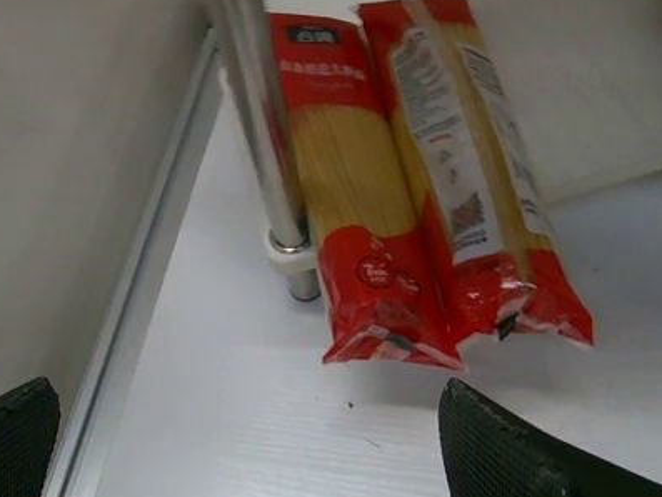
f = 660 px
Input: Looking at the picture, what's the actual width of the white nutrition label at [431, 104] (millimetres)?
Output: 31 mm
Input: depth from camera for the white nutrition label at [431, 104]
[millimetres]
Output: 414 mm
